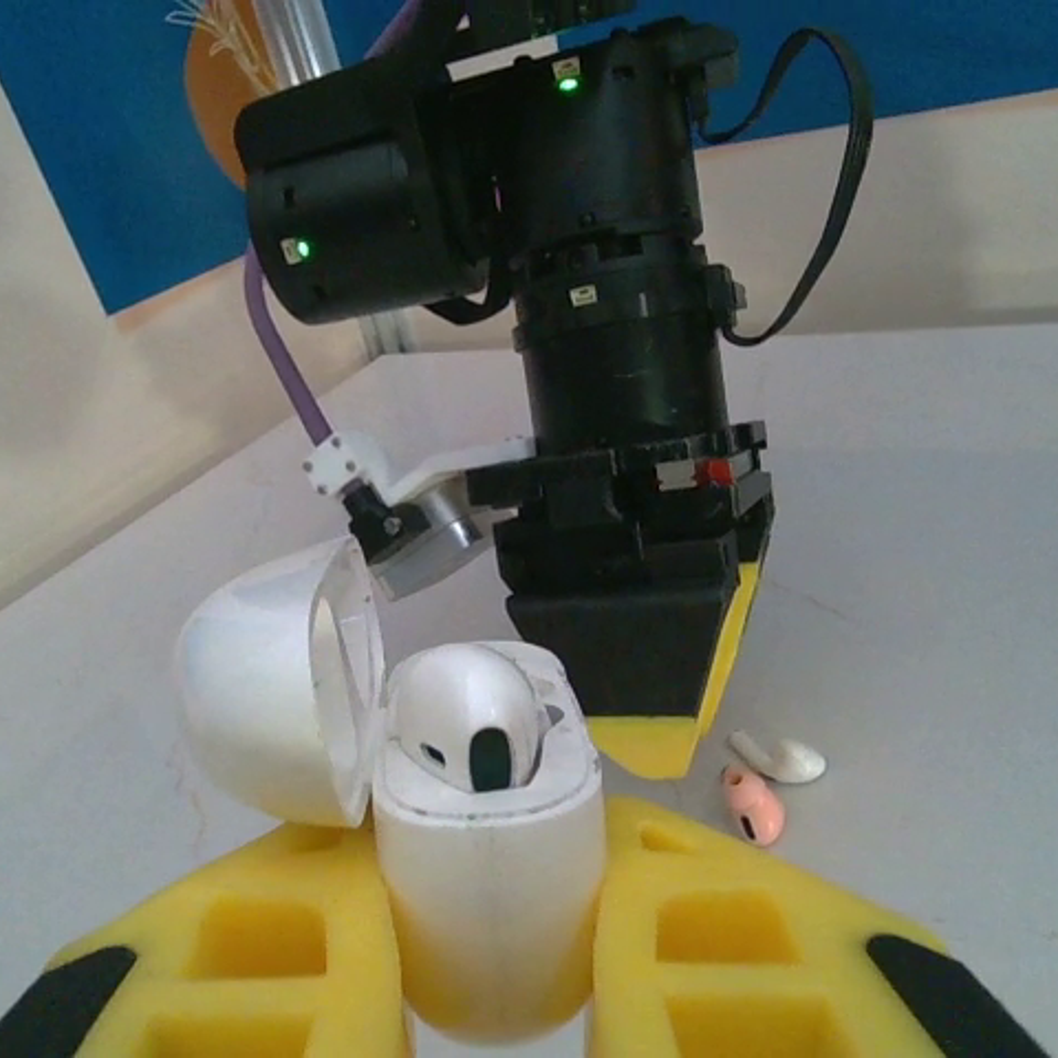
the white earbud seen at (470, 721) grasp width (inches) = 0.5
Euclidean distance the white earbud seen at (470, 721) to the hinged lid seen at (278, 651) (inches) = 0.7
